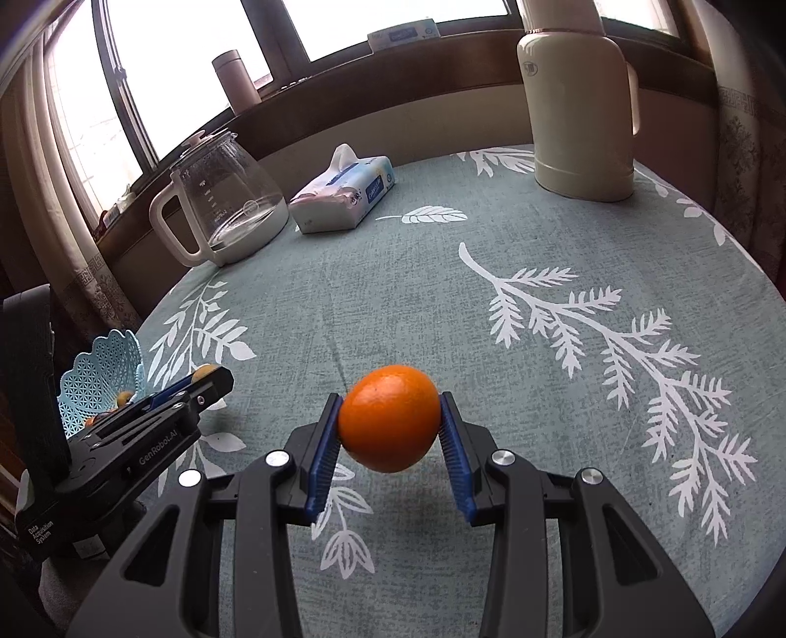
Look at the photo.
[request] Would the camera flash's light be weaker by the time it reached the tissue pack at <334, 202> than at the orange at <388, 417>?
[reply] yes
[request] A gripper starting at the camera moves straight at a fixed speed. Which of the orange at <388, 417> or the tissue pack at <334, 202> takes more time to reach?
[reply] the tissue pack
